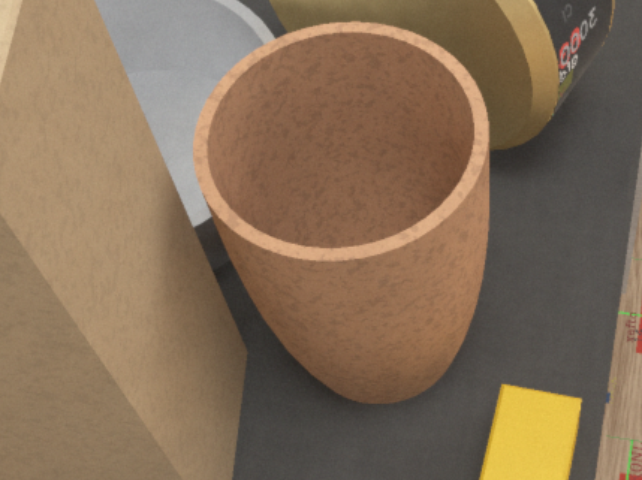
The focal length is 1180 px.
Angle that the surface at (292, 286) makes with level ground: 89 degrees
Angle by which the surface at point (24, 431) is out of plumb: 0 degrees
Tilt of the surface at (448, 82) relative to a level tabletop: 89 degrees
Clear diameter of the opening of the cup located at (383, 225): 1.9 inches
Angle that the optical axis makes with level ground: 56 degrees
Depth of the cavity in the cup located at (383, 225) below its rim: 3.0 inches
